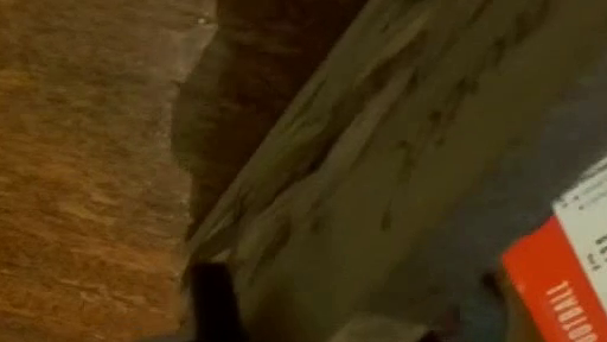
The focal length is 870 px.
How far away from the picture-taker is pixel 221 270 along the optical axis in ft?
0.52

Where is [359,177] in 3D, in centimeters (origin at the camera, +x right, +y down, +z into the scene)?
(0.9, 0.1, 15.7)

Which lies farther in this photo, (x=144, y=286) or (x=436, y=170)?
(x=144, y=286)

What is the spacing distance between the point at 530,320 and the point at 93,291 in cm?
12.9

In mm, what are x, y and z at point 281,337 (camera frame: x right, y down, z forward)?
(-4, 28, 149)

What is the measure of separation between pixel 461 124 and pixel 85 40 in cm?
13.2

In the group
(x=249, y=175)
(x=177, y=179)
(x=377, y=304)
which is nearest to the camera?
(x=377, y=304)

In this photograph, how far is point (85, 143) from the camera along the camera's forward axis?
9.77 inches

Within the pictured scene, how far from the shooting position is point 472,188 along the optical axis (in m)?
0.12

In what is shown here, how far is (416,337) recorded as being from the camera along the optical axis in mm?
135

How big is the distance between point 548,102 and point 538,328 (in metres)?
0.15

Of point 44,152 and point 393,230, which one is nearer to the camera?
point 393,230

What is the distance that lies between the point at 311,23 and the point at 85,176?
0.08 m

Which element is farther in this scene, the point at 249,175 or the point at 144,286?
the point at 144,286

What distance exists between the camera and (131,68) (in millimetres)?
238

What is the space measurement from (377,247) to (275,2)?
113 millimetres

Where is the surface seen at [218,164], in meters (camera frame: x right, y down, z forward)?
(-0.025, -0.002, 0.254)

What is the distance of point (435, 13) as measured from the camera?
0.555ft

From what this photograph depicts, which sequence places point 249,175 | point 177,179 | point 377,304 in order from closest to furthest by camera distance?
point 377,304 < point 249,175 < point 177,179

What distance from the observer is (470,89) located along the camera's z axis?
0.14 meters

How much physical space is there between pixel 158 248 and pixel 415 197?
0.483 feet

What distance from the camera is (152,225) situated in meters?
0.26

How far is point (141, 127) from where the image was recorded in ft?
0.81
